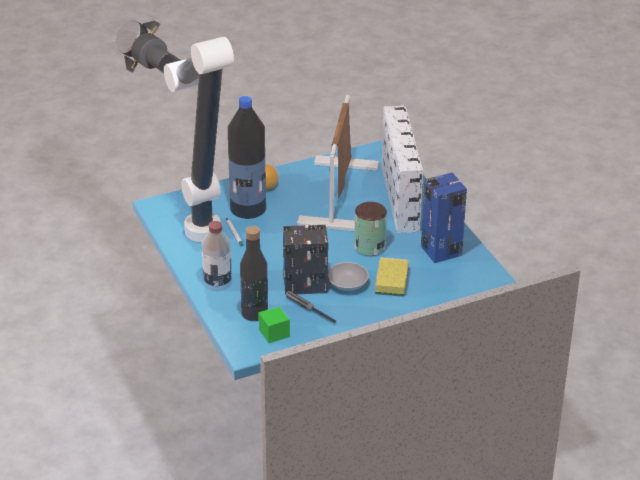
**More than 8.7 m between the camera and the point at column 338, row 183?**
no

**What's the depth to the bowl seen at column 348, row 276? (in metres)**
3.65 m

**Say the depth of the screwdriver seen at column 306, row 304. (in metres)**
3.55 m

